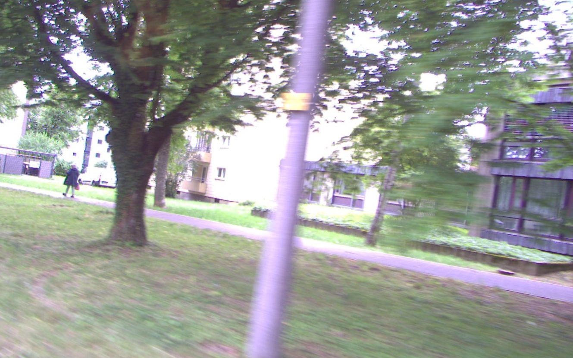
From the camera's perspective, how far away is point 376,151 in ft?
28.5

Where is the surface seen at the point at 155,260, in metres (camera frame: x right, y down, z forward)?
(-2.44, 1.47, 7.87)

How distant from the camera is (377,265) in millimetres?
10632

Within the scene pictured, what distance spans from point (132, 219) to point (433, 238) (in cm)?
702

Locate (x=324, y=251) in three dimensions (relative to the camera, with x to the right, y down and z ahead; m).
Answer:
(1.08, 1.97, 11.87)

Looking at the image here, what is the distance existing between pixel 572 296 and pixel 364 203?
2146 cm

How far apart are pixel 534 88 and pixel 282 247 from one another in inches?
82.6

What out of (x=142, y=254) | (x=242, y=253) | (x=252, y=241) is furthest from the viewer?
(x=252, y=241)

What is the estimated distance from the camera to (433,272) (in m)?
10.7

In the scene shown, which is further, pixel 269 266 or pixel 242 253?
pixel 242 253

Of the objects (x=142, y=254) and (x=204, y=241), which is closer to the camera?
(x=142, y=254)

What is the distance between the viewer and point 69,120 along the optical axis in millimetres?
73477

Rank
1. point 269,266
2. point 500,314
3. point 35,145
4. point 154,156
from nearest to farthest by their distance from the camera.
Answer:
point 500,314 < point 154,156 < point 269,266 < point 35,145

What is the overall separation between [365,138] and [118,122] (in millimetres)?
5621

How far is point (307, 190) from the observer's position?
11.9 feet

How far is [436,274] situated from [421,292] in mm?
1986

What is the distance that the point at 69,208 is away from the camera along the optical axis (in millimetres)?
15901

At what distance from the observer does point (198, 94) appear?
8.48 m

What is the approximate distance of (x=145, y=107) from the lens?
341 inches

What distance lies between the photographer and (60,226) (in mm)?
11146

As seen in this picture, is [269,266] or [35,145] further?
[35,145]

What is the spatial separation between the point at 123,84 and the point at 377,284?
21.0 ft

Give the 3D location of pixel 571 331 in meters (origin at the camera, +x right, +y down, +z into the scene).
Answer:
(4.72, 2.44, 6.95)
